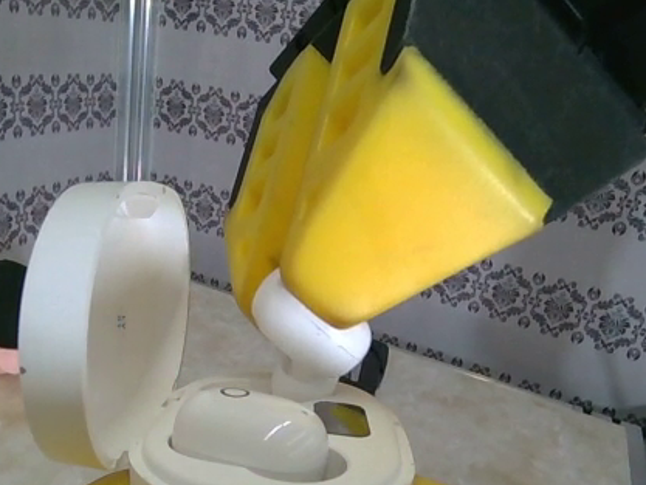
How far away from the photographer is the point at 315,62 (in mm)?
135

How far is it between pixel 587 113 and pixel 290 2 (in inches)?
27.53

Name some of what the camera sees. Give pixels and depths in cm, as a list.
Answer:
- lid (101, 326): 7.2 cm

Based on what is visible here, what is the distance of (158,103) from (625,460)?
703mm

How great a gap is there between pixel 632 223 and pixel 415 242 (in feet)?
2.161

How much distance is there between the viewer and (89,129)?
2.623ft

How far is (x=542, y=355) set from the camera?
0.740 m

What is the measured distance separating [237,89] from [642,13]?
72.1 centimetres

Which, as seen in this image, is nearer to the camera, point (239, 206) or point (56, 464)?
point (239, 206)

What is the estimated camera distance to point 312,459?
2.94 inches

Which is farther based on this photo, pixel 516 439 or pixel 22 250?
pixel 22 250

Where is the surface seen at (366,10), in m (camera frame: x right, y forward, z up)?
(0.007, 0.112, 0.041)

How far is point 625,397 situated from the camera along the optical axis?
0.716 m

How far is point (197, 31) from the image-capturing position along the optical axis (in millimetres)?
803

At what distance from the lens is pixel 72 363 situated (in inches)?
2.55

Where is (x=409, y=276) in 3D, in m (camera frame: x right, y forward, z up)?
(0.013, 0.095, -0.005)

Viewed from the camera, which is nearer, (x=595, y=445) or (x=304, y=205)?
(x=304, y=205)

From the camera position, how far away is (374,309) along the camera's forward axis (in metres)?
0.097
